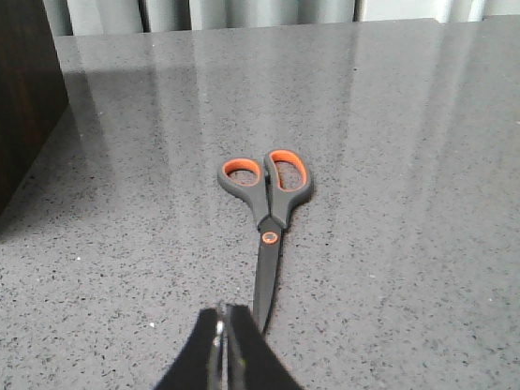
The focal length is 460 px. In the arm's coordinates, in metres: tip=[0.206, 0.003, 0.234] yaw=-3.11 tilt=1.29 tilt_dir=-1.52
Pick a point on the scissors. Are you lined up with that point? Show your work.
Scissors: at (271, 199)
Spot straight below the gripper: below the picture
Gap right in the picture ≈ 0.033 m
Gap up in the picture ≈ 0.224 m
Picture right, in the arm's axes = (cos(yaw), sin(yaw)) = (cos(-3.11), sin(-3.11)) = (-1.000, -0.032)
Picture up, in the arm's axes = (-sin(yaw), cos(yaw)) = (0.032, -1.000)
Move = gap right × picture right + gap up × picture up = 0.033 × (-1.000, -0.032) + 0.224 × (0.032, -1.000) = (-0.026, -0.225) m
Goal = tip + move = (0.206, 0.003) + (-0.026, -0.225) = (0.180, -0.222) m
Length of the move = √((-0.026)² + (-0.225)²) = 0.226 m
Lined up (within 0.02 m)? 0.226 ≥ 0.02, so no
